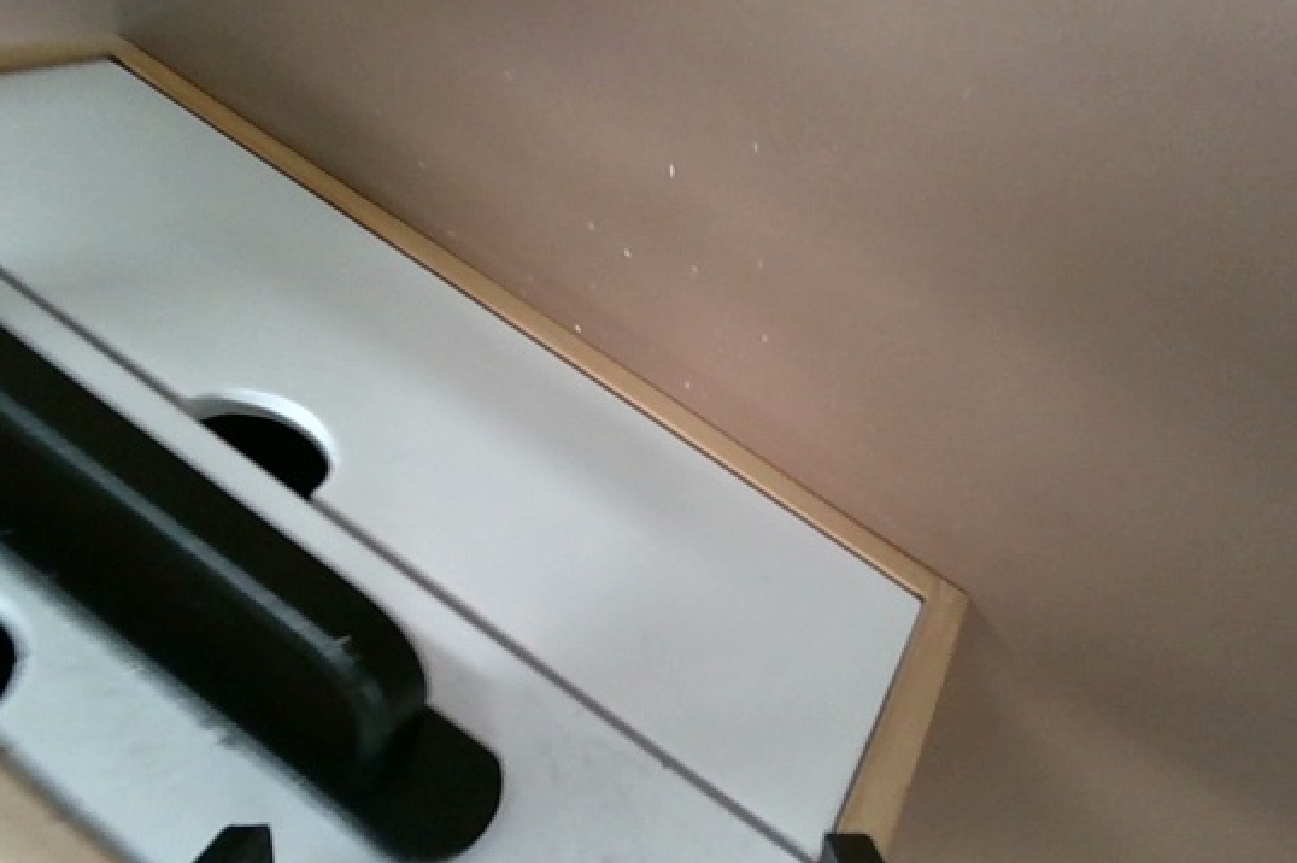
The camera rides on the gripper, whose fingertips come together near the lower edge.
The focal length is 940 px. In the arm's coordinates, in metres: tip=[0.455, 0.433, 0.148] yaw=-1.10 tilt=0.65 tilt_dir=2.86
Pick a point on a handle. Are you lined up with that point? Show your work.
Handle: pixel (155, 582)
Going straight down, the gripper lands at: (811, 463)
Gap right in the image ≈ -0.088 m
Gap up in the image ≈ 0.030 m (as if seen from straight overhead; perspective puts the point's pixel below the landing spot)
Image right, in the arm's axes = (cos(yaw), sin(yaw)) = (cos(-1.10), sin(-1.10)) = (0.454, -0.891)
Image up, in the arm's axes = (-sin(yaw), cos(yaw)) = (0.891, 0.454)
Move = gap right × image right + gap up × image up = -0.088 × (0.454, -0.891) + 0.030 × (0.891, 0.454) = (-0.013, 0.092) m
New position = tip + move = (0.455, 0.433) + (-0.013, 0.092) = (0.442, 0.525) m
Distance to move = √((-0.013)² + 0.092²) = 0.093 m
Lined up (within 0.02 m)? 0.093 ≥ 0.02, so no
